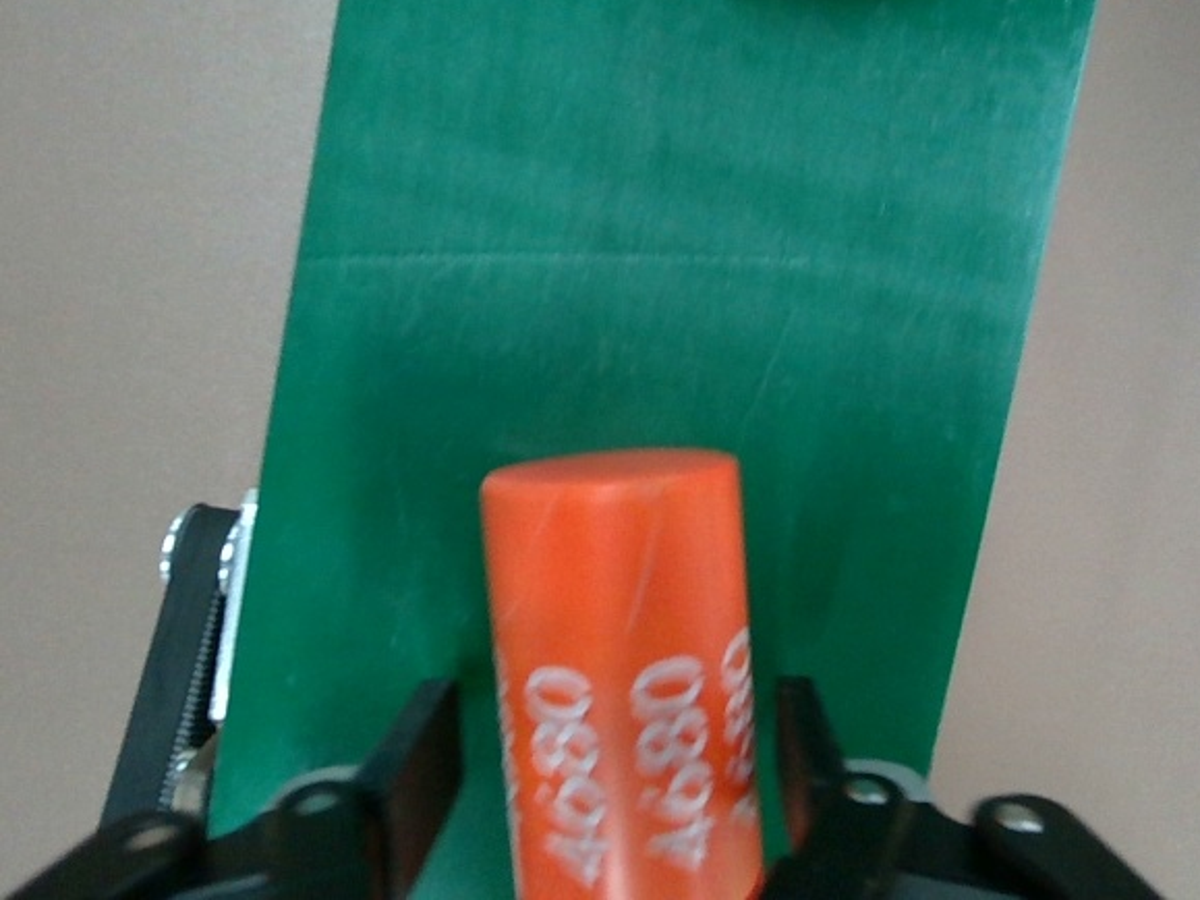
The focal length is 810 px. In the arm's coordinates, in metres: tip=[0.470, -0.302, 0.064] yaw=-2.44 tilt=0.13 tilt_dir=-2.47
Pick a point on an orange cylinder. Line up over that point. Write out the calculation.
Orange cylinder: pixel (616, 672)
Going straight down, the gripper lands at: (619, 715)
Offset right in the picture: about -0.002 m
Offset up in the picture: about 0.028 m
Picture right, in the arm's axes = (cos(yaw), sin(yaw)) = (cos(-2.44), sin(-2.44)) = (-0.764, -0.645)
Picture up, in the arm's axes = (-sin(yaw), cos(yaw)) = (0.645, -0.764)
Move = offset right * picture right + offset up * picture up = -0.002 * (-0.764, -0.645) + 0.028 * (0.645, -0.764) = (0.020, -0.020) m
Goal = tip + move = (0.470, -0.302) + (0.020, -0.020) = (0.490, -0.322) m
Length of the move = sqrt(0.020^2 + (-0.020)^2) = 0.028 m
Lined up before the move (within 0.02 m)? 0.028 >= 0.02, so no
